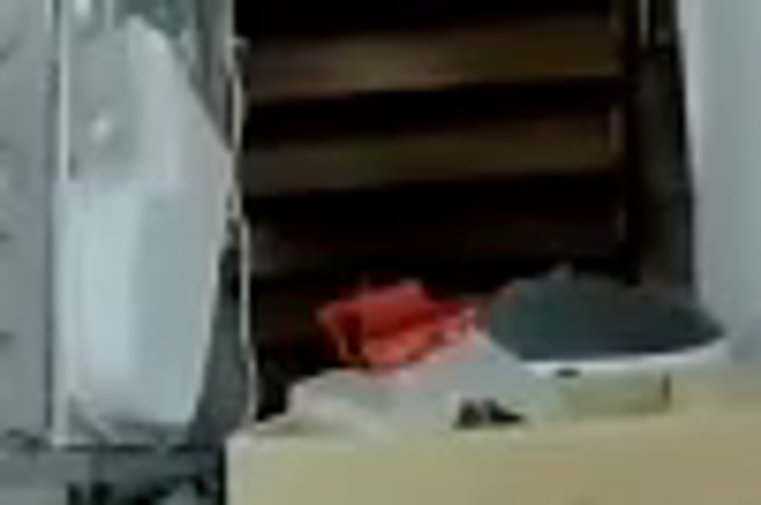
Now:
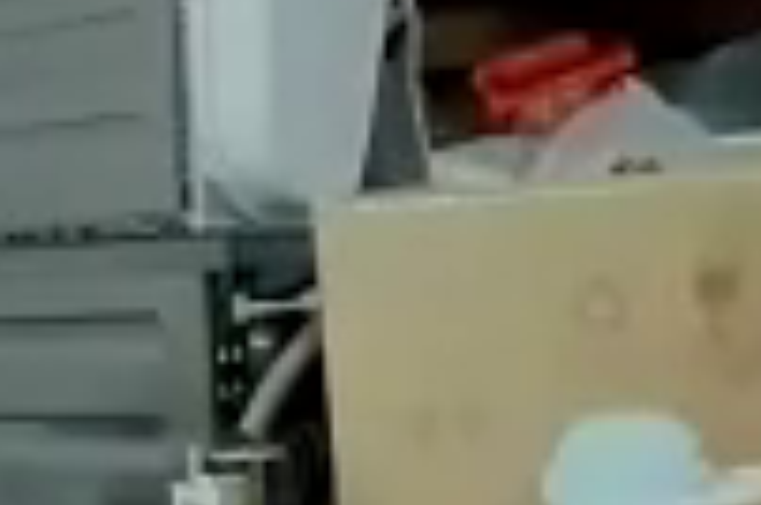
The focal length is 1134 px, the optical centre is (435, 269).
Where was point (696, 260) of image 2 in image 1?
[567, 499]
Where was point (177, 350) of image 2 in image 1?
out of view
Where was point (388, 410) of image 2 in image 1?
out of view
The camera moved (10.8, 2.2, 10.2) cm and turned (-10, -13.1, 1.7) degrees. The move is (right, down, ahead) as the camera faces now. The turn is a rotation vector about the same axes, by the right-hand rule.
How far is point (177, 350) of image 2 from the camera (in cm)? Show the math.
Match in image 1: out of view, so can't triangulate
Estimated depth: about 99.8 cm
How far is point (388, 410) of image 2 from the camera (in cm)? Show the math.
Match in image 1: out of view, so can't triangulate
Estimated depth: about 64.6 cm
